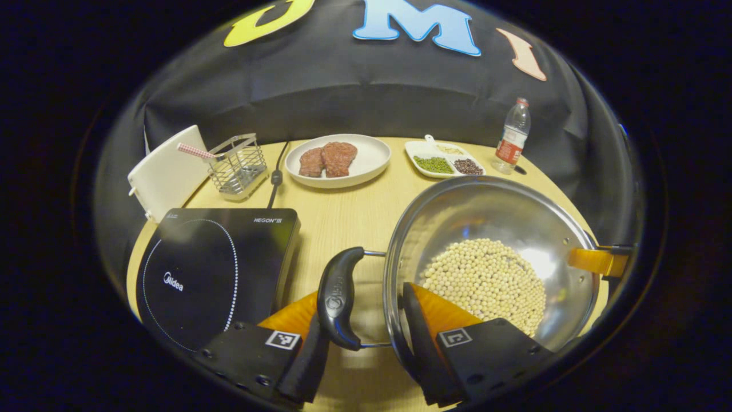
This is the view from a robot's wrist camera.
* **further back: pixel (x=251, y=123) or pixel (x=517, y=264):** Pixel (x=251, y=123)
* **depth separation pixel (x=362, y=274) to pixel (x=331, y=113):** 23.5 cm
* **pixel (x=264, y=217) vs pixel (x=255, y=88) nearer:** Pixel (x=264, y=217)
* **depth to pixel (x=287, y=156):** 35.7 cm
